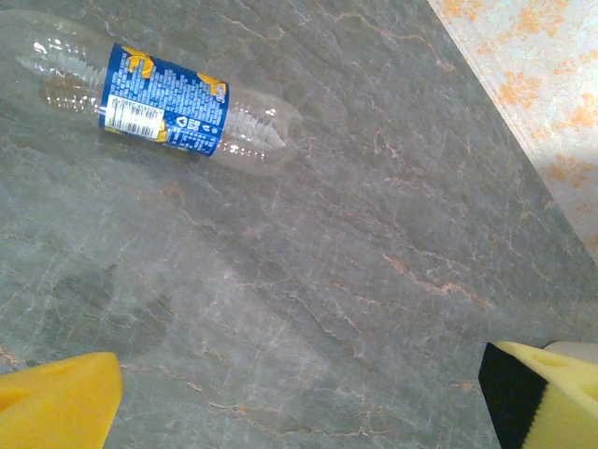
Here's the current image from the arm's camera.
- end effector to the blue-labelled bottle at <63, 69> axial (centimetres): 16.7
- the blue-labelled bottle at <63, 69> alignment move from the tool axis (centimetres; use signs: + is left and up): [14.3, 6.1]
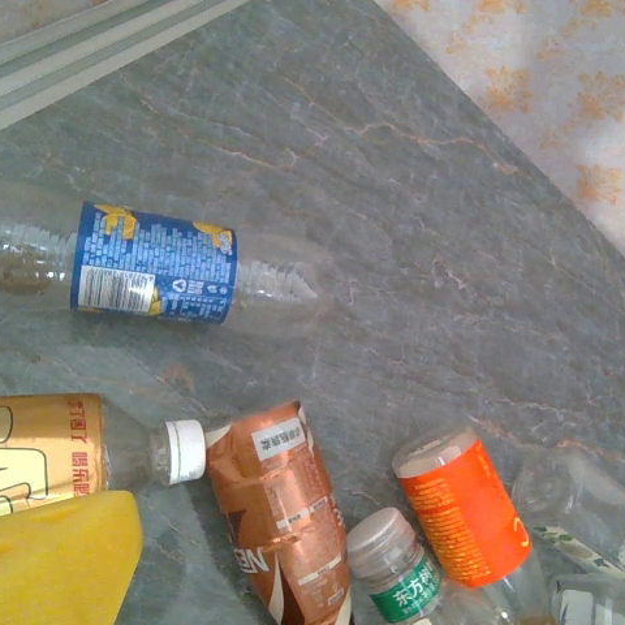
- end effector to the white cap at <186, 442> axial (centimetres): 12.4
